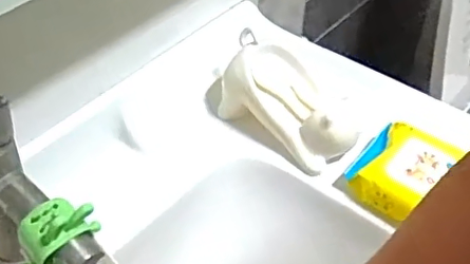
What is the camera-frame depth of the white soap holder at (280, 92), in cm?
63.4
